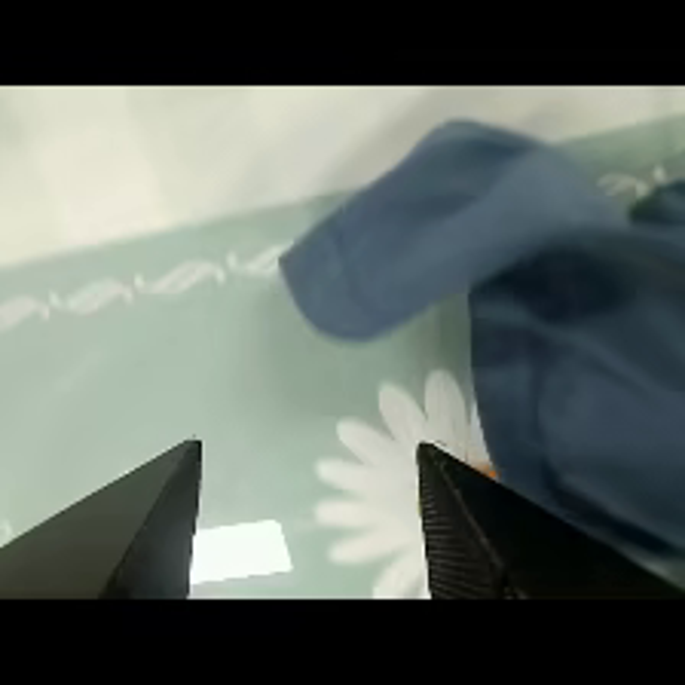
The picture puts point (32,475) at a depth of 30.2 cm.
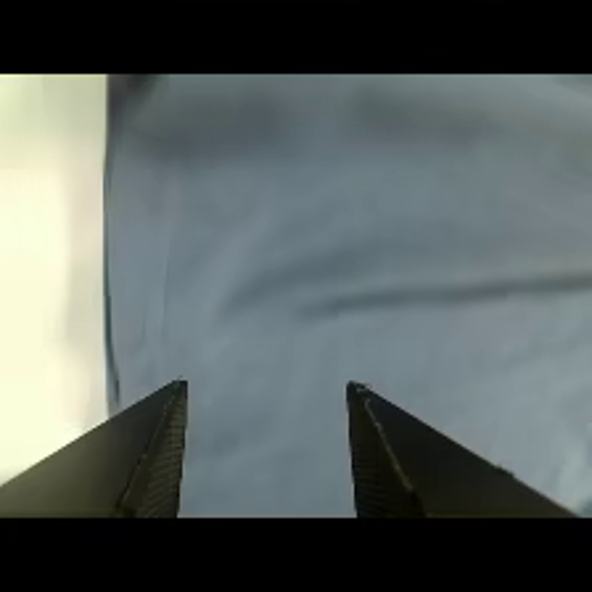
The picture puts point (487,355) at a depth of 31.7 cm.
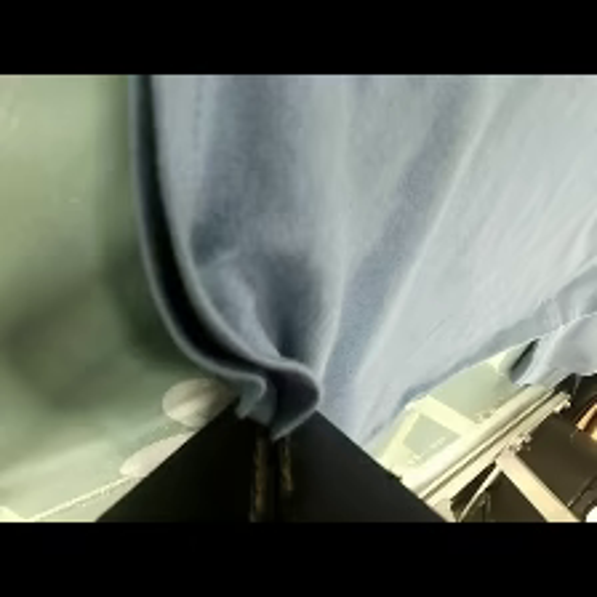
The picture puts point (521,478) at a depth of 72.3 cm.
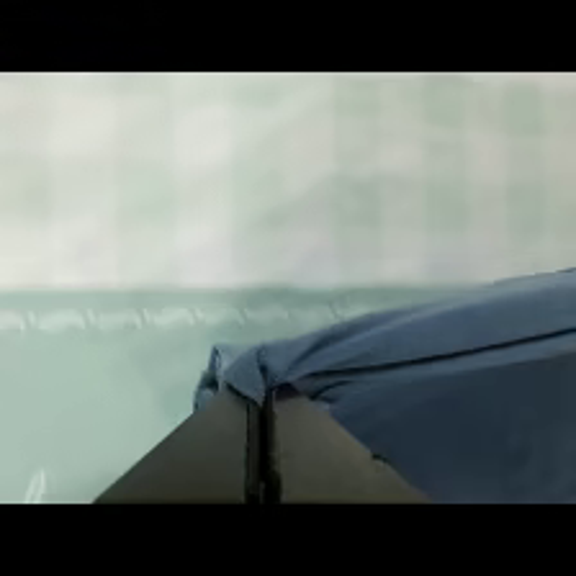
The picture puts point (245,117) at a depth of 41.3 cm.
